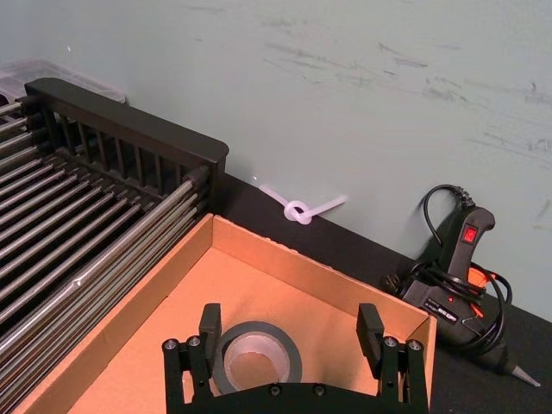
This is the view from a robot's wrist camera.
How far off is the glue gun @ [457, 285] from whoever took this picture (millimeters)? Answer in JSON.
Answer:
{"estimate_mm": 262}
What's the depth to the point at [378, 359] (millimeters)? Answer in JSON.
Answer:
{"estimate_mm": 151}
